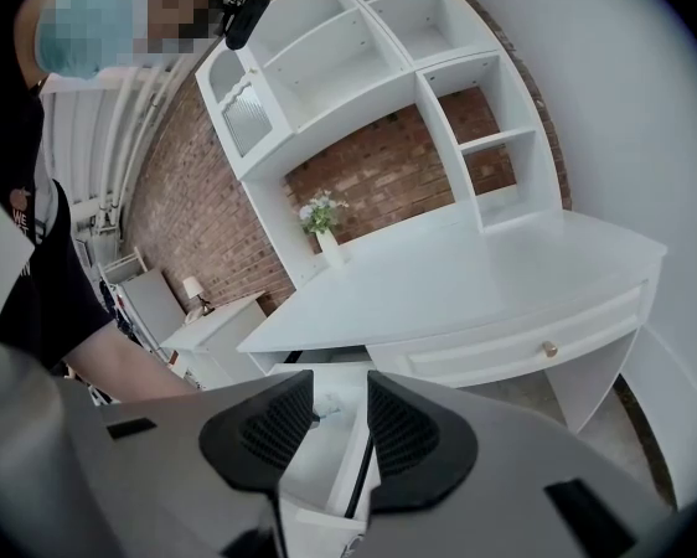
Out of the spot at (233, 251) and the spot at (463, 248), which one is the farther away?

spot at (233, 251)

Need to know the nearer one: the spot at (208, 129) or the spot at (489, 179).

spot at (489, 179)

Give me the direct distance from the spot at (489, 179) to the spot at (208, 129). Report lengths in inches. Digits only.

64.6

